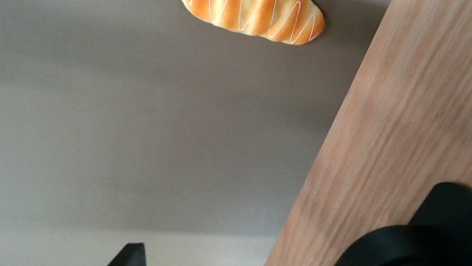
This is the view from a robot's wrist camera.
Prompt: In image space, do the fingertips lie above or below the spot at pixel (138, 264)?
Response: above

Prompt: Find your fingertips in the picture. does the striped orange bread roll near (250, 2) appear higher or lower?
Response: higher

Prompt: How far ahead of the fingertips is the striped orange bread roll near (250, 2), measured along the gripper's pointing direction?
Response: 146 millimetres

